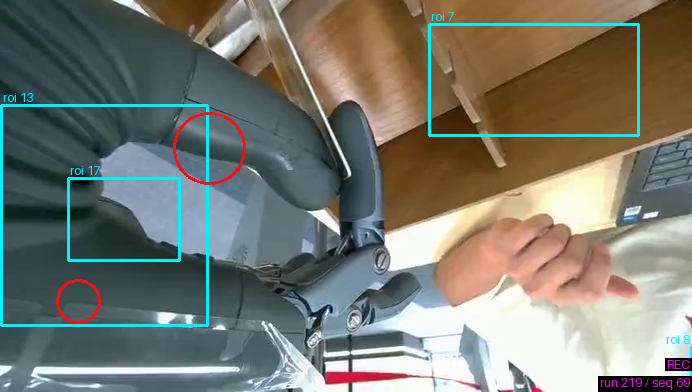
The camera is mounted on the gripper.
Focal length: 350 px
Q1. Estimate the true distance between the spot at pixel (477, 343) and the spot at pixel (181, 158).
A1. 2.85 metres

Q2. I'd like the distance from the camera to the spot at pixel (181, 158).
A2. 1.53 metres

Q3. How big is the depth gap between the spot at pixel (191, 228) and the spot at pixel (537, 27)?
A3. 1.88 metres

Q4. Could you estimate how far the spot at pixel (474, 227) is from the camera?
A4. 0.52 metres

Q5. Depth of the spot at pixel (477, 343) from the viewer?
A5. 3.11 metres

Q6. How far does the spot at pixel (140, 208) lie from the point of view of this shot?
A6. 1.88 metres

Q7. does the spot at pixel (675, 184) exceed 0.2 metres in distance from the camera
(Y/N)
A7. Y

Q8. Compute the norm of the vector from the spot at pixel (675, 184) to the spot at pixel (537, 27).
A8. 0.35 metres

